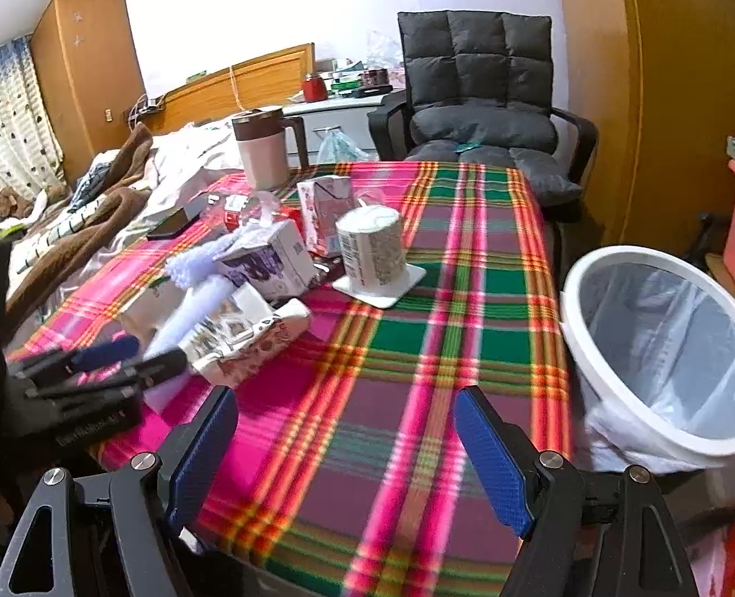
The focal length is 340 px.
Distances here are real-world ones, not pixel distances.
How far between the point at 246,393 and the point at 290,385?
3.1cm

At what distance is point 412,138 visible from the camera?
2.975 feet

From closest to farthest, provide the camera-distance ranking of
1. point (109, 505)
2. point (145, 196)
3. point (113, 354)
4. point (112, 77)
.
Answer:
point (109, 505)
point (113, 354)
point (145, 196)
point (112, 77)

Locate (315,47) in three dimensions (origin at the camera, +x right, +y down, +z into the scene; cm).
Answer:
(-20.8, -111.7, 120.1)

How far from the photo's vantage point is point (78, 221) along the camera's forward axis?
2.492 ft

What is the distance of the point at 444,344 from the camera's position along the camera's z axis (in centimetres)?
22.7

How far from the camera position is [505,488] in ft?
0.245

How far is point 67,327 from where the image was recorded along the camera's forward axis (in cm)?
29.2

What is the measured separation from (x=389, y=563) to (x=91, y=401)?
156 millimetres

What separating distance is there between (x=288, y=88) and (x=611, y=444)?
5.263 ft

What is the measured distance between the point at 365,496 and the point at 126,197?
0.939 metres

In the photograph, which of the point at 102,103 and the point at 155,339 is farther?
the point at 102,103

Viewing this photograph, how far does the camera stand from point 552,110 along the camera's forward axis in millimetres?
742

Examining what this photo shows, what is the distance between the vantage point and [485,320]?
0.241 metres

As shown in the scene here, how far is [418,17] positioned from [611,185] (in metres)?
0.630

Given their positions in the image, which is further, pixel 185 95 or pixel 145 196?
pixel 185 95

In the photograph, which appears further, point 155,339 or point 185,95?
point 185,95

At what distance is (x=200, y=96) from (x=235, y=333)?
1862 millimetres

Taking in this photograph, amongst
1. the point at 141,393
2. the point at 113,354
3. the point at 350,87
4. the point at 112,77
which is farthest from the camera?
the point at 112,77

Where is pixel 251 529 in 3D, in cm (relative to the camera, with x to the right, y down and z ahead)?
(-5.5, 11.3, 13.2)

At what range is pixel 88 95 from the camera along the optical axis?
1.302 m

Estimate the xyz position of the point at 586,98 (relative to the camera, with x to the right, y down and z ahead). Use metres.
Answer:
(0.627, -0.559, 0.685)

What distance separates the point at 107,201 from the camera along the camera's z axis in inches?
29.56
